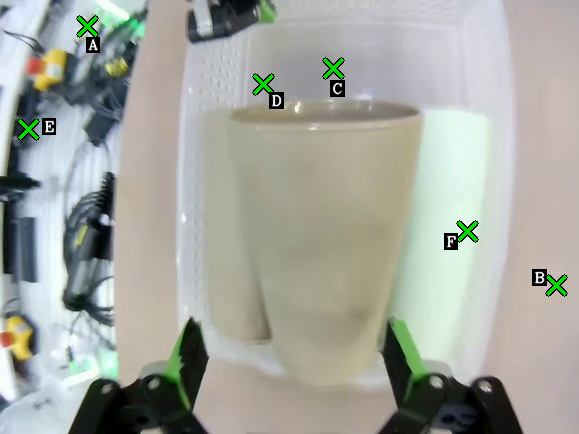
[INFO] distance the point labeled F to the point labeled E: 80.8 centimeters
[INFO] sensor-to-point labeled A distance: 46.2 centimeters
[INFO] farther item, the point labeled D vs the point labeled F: the point labeled D
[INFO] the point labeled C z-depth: 26.5 centimeters
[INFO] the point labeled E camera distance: 53.8 centimeters
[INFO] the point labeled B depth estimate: 21.8 centimeters
